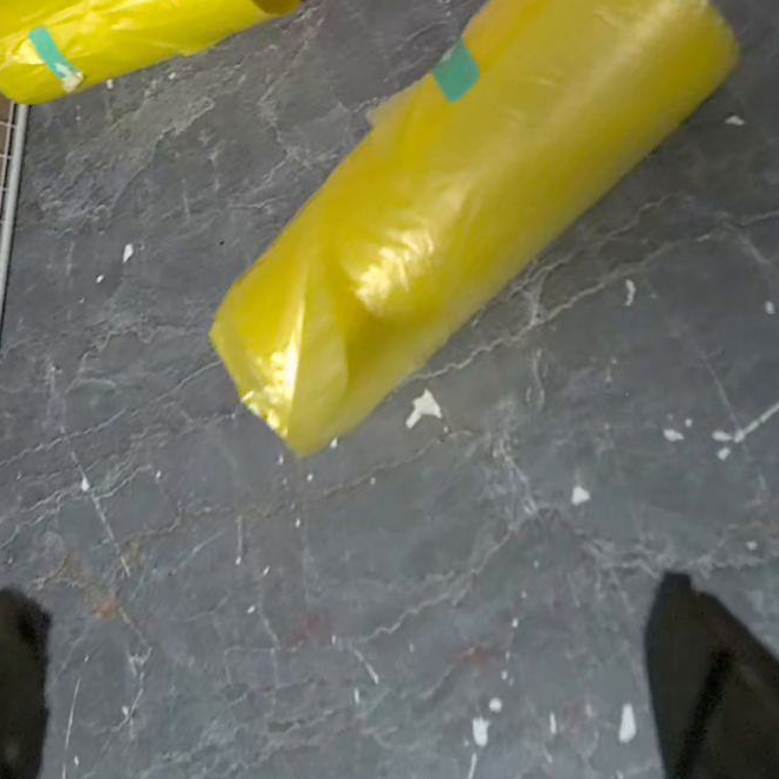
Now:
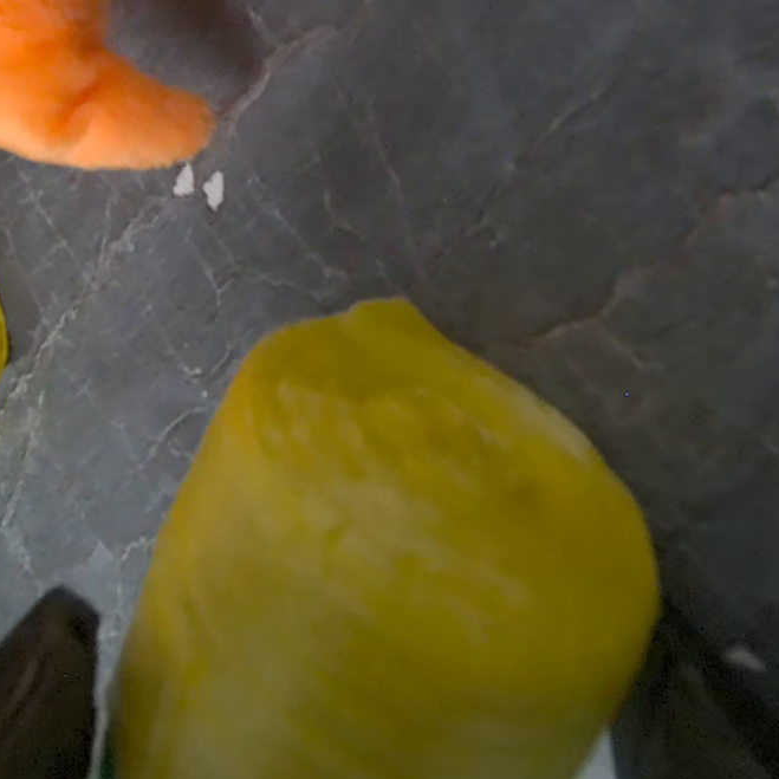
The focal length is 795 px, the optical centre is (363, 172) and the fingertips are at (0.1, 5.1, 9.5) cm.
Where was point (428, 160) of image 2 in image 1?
out of view
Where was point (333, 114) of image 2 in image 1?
out of view
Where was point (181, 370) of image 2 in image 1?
[435, 1]
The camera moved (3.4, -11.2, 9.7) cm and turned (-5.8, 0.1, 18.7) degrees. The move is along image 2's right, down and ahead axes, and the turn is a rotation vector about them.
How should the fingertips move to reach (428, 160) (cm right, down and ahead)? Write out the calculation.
In image 1: out of view, so can't triangulate
Estimated depth ~ 11.3 cm
Right of the camera = (x - centre x) * depth / focal length = (428 - 363) * 11.3 / 795 = 0.9 cm
Down from the camera = (y - centre y) * depth / focal length = (160 - 172) * 11.3 / 795 = -0.2 cm
From the fingertips = (right, down, depth) - fingertips = (0.9, -0.2, 11.3) - (0.1, 5.1, 9.5) = (0.8, -5.3, 1.8) cm
Is that point where the fingertips would close? no
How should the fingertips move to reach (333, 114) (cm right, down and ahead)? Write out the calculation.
In image 1: out of view, so can't triangulate
Estimated depth ~ 12.2 cm
Right of the camera = (x - centre x) * depth / focal length = (333 - 363) * 12.2 / 795 = -0.5 cm
Down from the camera = (y - centre y) * depth / focal length = (114 - 172) * 12.2 / 795 = -0.9 cm
From the fingertips = (right, down, depth) - fingertips = (-0.5, -0.9, 12.2) - (0.1, 5.1, 9.5) = (-0.6, -6.0, 2.7) cm
Is that point where the fingertips would close? no
